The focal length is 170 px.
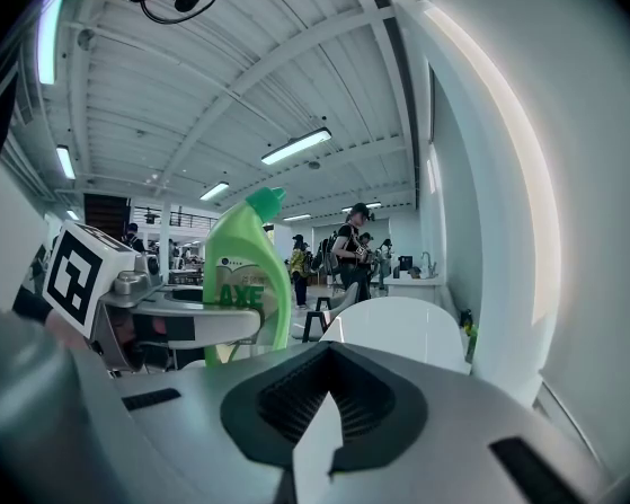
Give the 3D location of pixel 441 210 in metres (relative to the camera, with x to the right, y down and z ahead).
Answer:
(1.513, -0.524, 1.731)

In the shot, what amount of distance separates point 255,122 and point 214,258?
2.704 m

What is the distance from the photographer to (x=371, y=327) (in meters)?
0.919

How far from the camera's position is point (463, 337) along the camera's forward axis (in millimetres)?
746

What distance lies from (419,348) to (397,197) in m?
3.914

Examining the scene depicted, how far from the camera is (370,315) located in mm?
1010

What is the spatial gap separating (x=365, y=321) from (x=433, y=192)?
73.07 inches

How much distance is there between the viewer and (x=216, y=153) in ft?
8.562

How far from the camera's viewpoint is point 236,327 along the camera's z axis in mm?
115

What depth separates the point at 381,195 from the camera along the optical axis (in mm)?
3963

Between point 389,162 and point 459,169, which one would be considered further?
point 389,162

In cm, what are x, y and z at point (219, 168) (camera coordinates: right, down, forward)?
(-194.6, -168.7, 307.6)

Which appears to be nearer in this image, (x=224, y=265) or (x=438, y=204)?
(x=224, y=265)

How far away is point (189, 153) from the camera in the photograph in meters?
2.477

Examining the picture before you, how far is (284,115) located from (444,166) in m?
2.049

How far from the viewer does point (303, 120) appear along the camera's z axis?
2024 millimetres

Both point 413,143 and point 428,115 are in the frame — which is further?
point 413,143

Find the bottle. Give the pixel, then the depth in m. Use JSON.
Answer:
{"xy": [246, 281], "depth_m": 0.141}
